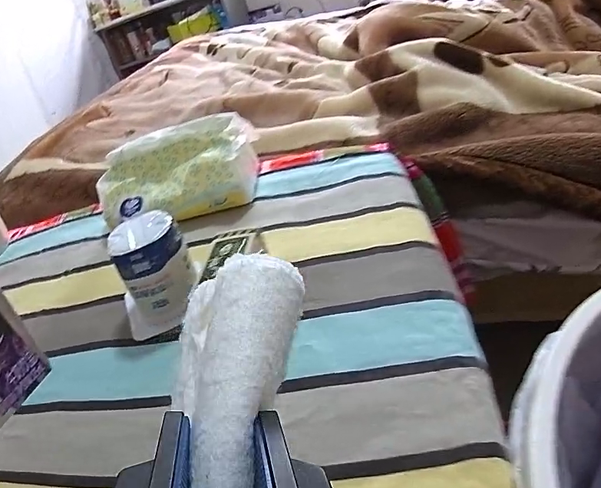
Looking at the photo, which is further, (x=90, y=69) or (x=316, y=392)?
(x=90, y=69)

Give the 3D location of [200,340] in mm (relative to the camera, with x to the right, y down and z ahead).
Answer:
(-28, 27, 130)

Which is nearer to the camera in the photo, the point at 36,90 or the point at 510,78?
the point at 510,78

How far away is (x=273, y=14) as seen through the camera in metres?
2.477

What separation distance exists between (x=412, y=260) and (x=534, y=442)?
0.482 feet

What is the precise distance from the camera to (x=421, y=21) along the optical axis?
2.604 feet

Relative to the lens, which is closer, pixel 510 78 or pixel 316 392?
pixel 316 392

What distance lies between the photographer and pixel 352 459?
19.2cm

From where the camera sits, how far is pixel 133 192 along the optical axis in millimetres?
405

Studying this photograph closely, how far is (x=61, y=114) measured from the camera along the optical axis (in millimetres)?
1884

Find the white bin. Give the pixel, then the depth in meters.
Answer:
(555, 355), 0.203 meters

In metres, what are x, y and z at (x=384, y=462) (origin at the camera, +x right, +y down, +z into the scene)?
(0.039, 0.092, 0.187)

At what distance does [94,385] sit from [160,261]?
88mm

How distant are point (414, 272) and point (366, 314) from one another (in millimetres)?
46

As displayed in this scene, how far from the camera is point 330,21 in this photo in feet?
4.347

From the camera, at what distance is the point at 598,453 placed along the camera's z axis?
254 millimetres

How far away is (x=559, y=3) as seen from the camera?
33.70 inches

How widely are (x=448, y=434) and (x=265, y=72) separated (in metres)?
0.934
